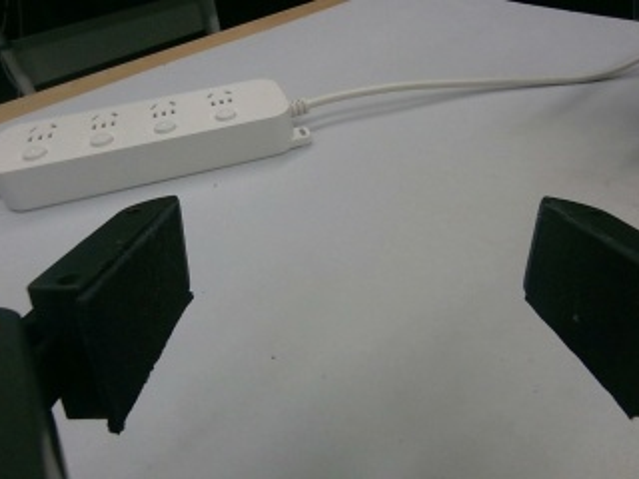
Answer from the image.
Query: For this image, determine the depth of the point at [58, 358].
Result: Roughly 7.0cm
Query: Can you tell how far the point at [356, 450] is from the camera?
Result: Roughly 16.7cm
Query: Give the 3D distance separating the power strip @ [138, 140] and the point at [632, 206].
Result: Roughly 31.4cm
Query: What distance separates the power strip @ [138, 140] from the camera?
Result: Roughly 29.1cm
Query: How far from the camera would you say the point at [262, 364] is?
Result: Roughly 19.8cm
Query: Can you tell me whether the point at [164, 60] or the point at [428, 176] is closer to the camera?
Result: The point at [428, 176]
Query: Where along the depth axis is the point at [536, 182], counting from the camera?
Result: Roughly 27.8cm
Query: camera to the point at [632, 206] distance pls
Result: Roughly 25.5cm
